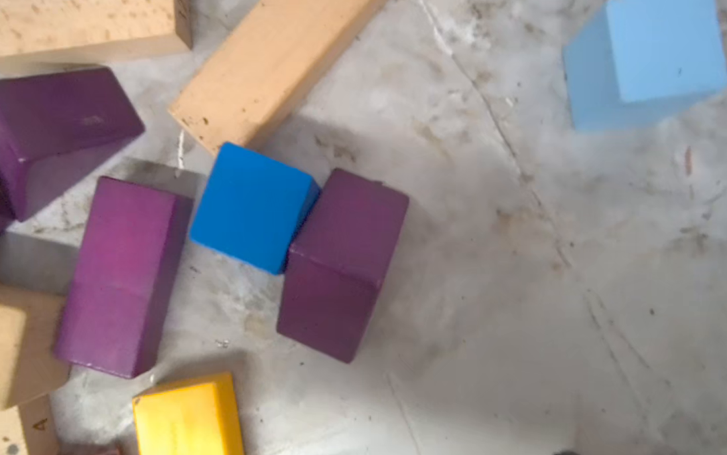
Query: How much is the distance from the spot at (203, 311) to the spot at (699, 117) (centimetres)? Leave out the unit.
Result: 18.4
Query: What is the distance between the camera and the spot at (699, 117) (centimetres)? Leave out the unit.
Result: 15.9
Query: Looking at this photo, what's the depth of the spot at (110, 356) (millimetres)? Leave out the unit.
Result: 144
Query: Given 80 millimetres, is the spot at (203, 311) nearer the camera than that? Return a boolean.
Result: False
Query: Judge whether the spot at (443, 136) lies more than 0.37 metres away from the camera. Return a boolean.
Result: False
